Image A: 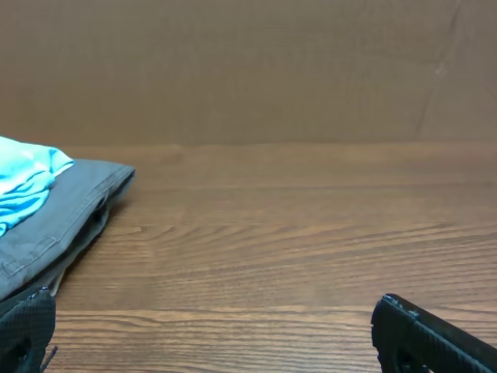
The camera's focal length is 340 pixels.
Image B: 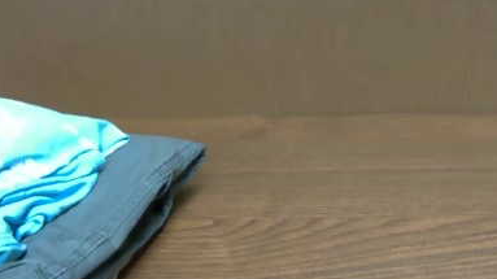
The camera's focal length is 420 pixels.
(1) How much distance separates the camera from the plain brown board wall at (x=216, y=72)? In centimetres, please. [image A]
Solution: 54.7
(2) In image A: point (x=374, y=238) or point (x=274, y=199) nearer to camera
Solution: point (x=374, y=238)
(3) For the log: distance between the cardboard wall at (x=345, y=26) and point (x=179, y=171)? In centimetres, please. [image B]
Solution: 30.1
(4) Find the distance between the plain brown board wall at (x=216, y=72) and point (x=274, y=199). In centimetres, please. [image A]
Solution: 23.8
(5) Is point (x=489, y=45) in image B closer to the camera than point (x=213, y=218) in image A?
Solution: no
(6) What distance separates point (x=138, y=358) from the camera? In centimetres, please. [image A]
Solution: 25.3
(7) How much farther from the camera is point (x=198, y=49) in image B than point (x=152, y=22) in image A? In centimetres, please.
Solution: 9.3
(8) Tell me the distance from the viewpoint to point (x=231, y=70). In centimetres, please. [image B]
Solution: 59.9
